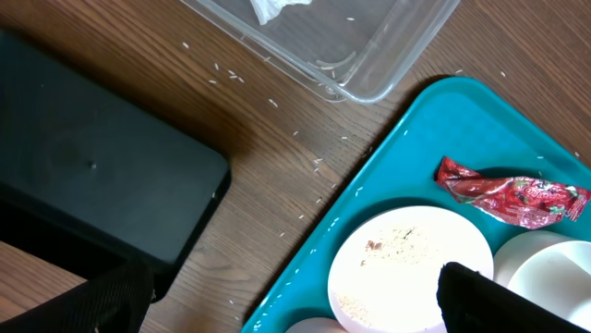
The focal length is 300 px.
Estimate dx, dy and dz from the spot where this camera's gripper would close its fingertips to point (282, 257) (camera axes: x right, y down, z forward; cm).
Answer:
(-1.6, 7.1, 25.3)

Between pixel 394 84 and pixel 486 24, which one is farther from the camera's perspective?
pixel 486 24

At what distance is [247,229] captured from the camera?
13.30 inches

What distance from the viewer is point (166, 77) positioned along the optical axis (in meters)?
0.292

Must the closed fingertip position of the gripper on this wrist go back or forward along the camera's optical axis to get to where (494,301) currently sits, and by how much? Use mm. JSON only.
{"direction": "back", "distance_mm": 26}

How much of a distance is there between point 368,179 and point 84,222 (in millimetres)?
313

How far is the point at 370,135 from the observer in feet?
1.030

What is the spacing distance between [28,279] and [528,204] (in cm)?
55.7

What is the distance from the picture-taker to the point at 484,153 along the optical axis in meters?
0.318

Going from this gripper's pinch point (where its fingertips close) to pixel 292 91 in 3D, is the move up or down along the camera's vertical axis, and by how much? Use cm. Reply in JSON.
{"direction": "up", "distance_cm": 10.9}

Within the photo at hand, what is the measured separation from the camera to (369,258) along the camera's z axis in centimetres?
34.0

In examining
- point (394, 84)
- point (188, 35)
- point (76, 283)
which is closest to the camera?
point (394, 84)

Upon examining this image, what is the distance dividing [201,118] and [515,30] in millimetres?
323

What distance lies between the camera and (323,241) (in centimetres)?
34.1

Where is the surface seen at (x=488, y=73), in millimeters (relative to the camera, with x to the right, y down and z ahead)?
(194, -95, 301)

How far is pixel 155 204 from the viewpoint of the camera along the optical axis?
0.323 m

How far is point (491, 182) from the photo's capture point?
0.981 feet

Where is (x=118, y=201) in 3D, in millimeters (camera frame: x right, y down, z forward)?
(-191, 37, 320)

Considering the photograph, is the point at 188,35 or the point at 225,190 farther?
the point at 225,190

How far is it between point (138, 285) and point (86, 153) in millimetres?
281

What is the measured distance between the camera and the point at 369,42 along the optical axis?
285 mm

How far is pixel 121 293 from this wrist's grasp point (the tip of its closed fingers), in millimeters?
48

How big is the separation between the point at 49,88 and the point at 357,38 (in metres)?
0.301

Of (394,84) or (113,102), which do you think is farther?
(113,102)

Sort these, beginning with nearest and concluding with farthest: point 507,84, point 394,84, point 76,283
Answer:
point 394,84 → point 507,84 → point 76,283

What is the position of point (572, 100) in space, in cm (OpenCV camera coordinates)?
(28.8, -7.0, 31.1)

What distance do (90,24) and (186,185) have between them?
0.575ft
